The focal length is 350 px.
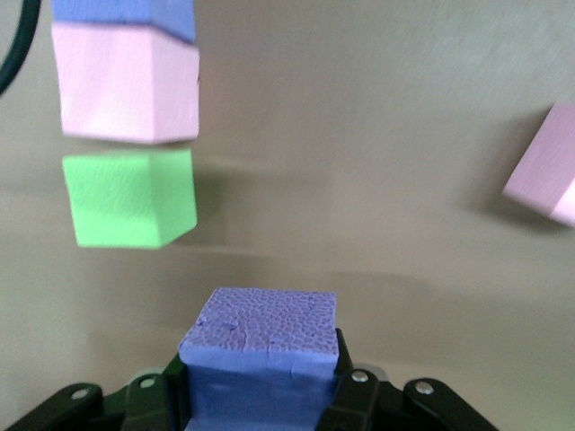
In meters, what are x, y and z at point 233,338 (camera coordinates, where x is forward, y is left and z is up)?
(0.136, 0.022, -0.048)

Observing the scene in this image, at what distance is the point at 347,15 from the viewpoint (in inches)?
8.70

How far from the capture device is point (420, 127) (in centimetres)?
23.2

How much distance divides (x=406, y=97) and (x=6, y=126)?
31.4 centimetres

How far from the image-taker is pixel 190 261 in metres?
0.291

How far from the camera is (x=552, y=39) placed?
206 mm

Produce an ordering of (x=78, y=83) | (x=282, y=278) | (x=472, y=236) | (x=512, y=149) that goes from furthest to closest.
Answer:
(x=282, y=278)
(x=472, y=236)
(x=512, y=149)
(x=78, y=83)

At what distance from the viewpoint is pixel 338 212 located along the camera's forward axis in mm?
258

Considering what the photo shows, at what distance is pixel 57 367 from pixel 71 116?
281mm

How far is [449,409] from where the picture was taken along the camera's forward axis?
0.095m

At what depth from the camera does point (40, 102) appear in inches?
10.70

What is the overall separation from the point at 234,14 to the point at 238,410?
23.3 centimetres

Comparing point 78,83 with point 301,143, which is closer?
point 78,83

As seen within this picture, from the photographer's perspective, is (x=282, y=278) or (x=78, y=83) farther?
(x=282, y=278)

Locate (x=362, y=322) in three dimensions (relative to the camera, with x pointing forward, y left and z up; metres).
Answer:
(0.281, -0.059, -0.086)

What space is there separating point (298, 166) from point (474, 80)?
127 millimetres

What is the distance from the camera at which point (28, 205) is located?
30.1cm
